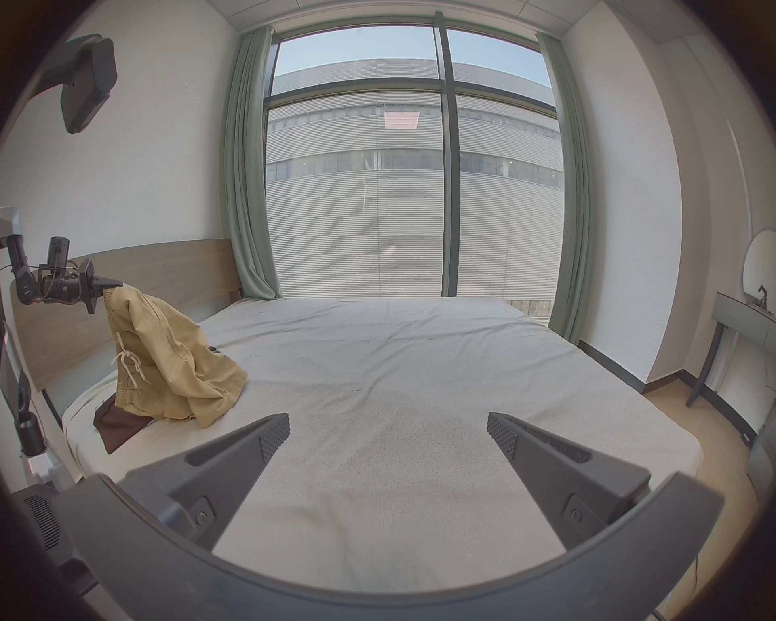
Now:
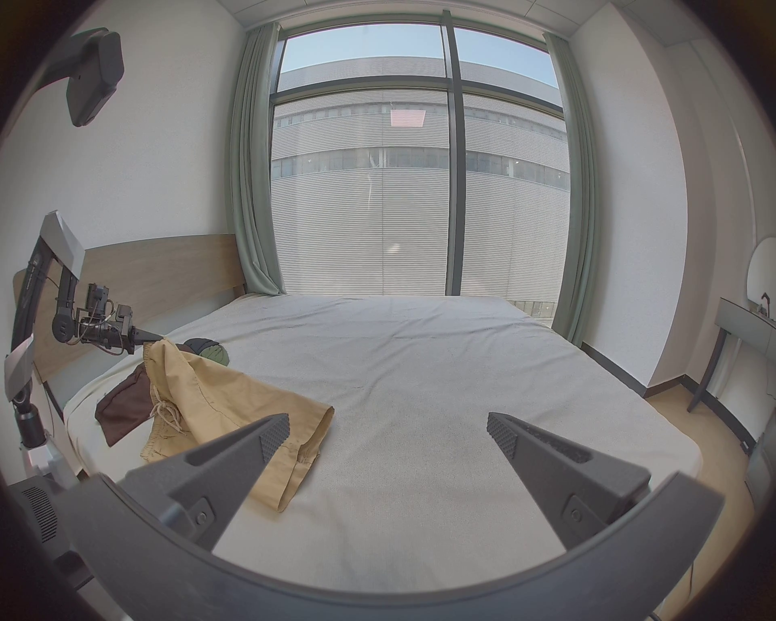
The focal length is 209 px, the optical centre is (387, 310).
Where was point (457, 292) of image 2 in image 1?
[454, 293]
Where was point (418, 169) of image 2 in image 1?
[413, 171]
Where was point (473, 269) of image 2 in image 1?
[469, 269]
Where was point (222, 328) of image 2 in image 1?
[219, 333]
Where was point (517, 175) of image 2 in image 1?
[511, 175]
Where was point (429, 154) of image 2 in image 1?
[424, 156]
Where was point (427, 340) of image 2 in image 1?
[425, 341]
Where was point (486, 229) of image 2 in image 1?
[481, 229]
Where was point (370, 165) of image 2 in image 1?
[364, 168]
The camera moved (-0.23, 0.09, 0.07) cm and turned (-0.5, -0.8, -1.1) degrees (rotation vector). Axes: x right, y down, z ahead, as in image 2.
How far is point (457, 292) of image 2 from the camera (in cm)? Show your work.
Match in image 1: (454, 293)
Lens distortion: small
Without the rotation = (454, 293) rotated by (0.5, 0.8, 1.1) degrees = (458, 292)
Parallax in x = 458 - 457 = 1 px, too small to triangulate
Depth by eye ≈ 146.2 cm
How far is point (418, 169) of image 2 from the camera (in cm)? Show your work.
Match in image 1: (413, 171)
Lens distortion: too large to triangulate
Depth by eye ≈ 133.1 cm
